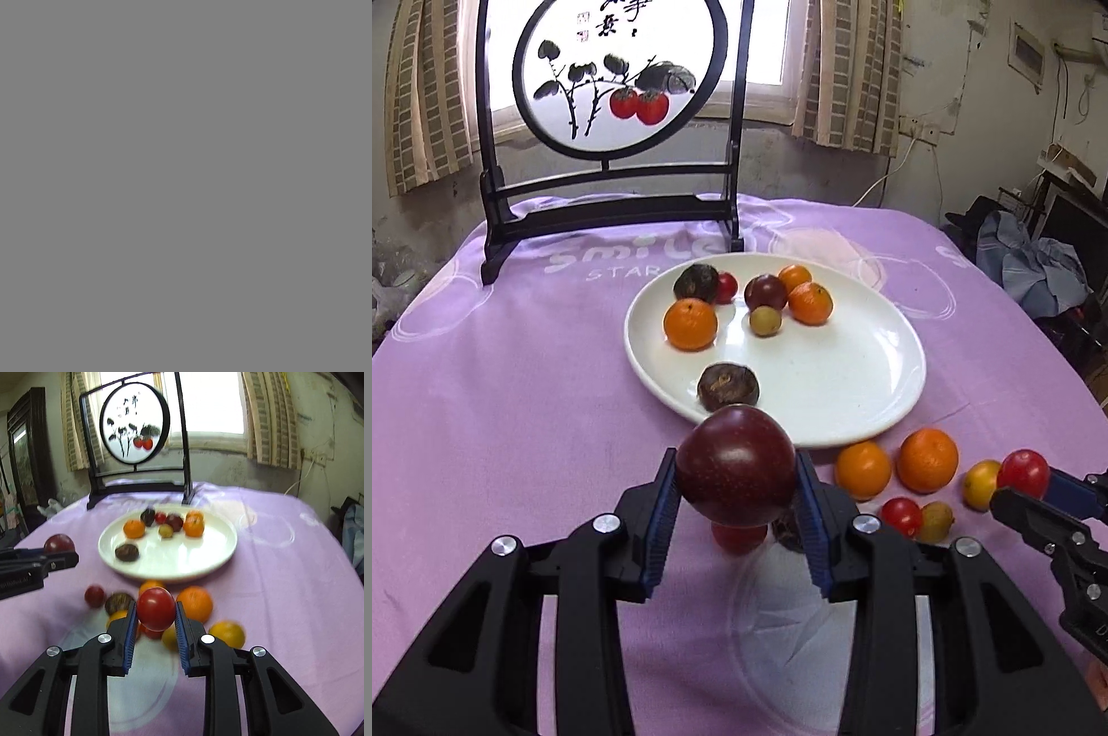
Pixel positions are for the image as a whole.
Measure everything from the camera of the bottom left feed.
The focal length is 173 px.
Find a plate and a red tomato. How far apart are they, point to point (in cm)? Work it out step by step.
Plate: at (212, 551), depth ≈ 29.6 cm
Red tomato: at (156, 608), depth ≈ 10.3 cm
Offset in the image plane ≈ 11.0 cm
Depth offset = 29.6 - 10.3 = 19.3 cm
Distance = √(offset in the image plane² + depth offset²) = √(11.0² + 19.3²) = 22.2 cm
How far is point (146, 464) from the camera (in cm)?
107.1
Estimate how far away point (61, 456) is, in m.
1.188
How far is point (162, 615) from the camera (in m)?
0.103
